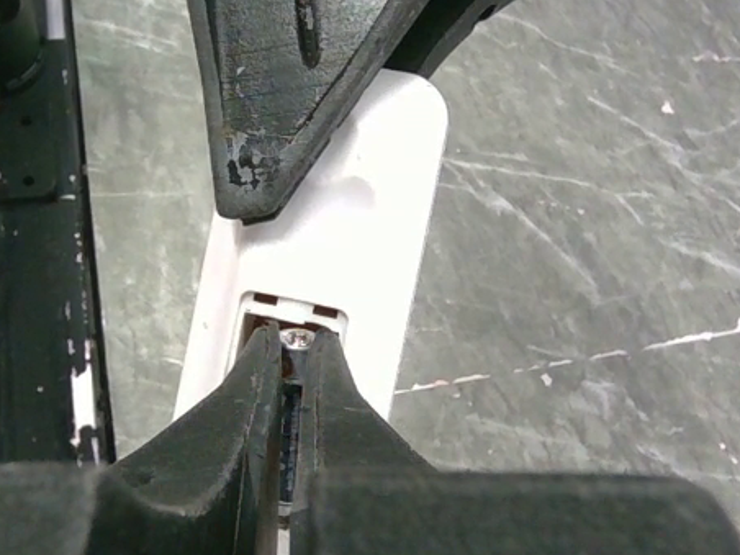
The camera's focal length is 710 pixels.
Give the range difference of pixel (x=739, y=89) relative to pixel (x=2, y=64). [cm]
21.0 cm farther.

Straight-line distance, pixel (x=739, y=89) to pixel (x=370, y=102) (cm)?
About 54.3 cm apart.

Of pixel (x=685, y=215) and pixel (x=388, y=218), is the latter farther from the camera?
no

How far off is pixel (x=370, y=102) from whoever took this picture (cm)?
Roughly 15.8 cm from the viewpoint.

